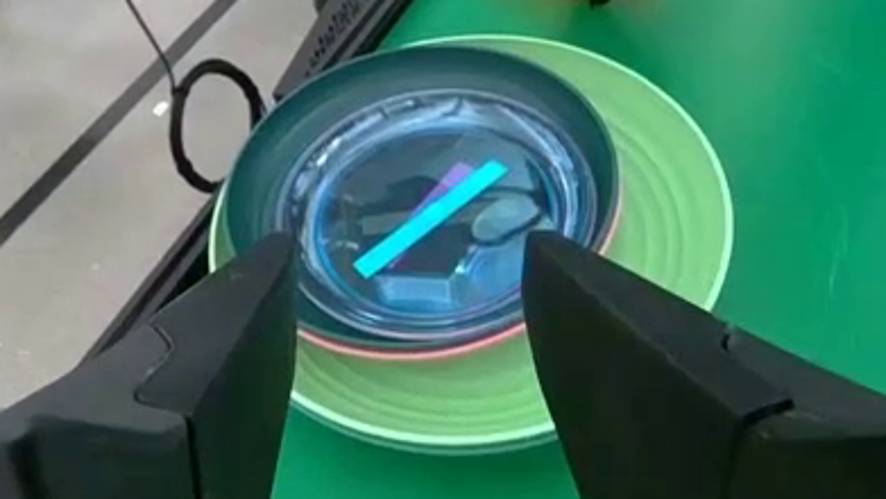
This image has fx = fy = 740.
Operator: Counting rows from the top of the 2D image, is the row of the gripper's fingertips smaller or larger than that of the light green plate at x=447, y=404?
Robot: smaller
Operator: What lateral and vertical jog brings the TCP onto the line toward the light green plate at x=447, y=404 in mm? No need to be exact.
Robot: 31 mm to the right, 144 mm down
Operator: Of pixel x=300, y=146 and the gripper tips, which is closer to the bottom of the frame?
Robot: the gripper tips
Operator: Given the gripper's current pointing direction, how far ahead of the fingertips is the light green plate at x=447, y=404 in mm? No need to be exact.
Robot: 148 mm
